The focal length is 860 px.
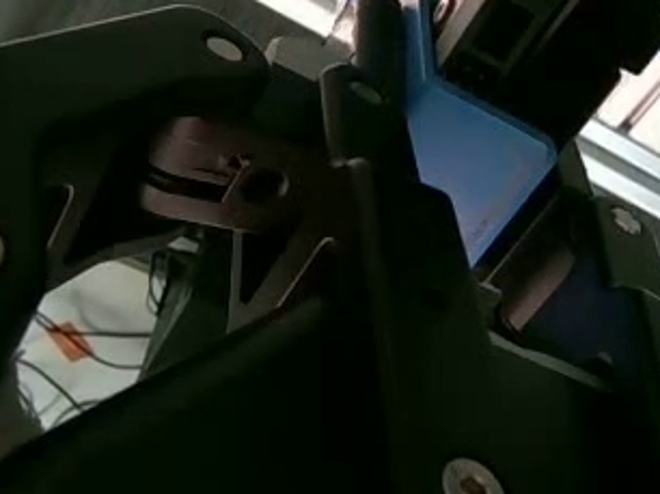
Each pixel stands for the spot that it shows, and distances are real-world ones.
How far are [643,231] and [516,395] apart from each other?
0.049 metres

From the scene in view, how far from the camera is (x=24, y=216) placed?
0.077m

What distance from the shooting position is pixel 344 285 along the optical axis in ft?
0.288

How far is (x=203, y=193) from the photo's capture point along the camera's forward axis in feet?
0.356

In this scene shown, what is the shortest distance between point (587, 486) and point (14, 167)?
61 millimetres

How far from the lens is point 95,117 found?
9.1 cm

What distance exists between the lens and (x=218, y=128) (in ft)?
0.341

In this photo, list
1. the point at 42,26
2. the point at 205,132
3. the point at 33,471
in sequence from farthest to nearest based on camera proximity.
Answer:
the point at 42,26 > the point at 205,132 > the point at 33,471

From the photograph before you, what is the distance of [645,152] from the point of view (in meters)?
0.497

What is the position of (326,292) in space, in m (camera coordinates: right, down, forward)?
(0.000, 0.005, 0.090)

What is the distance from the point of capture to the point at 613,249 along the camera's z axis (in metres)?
0.115

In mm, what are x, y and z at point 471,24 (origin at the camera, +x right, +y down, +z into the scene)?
(21, -33, 123)

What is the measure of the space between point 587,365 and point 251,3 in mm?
1274

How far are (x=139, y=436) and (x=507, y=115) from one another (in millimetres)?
82

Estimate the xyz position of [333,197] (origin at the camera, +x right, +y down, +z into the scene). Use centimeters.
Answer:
(0.0, -0.6, 9.8)

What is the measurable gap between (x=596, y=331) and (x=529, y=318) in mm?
19

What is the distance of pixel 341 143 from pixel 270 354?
0.034m

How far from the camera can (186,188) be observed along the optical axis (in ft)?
0.353

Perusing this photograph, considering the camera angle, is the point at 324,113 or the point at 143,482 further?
the point at 324,113

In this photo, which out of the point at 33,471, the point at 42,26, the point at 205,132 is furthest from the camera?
the point at 42,26

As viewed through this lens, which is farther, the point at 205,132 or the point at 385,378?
the point at 205,132

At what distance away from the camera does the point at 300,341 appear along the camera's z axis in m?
0.081
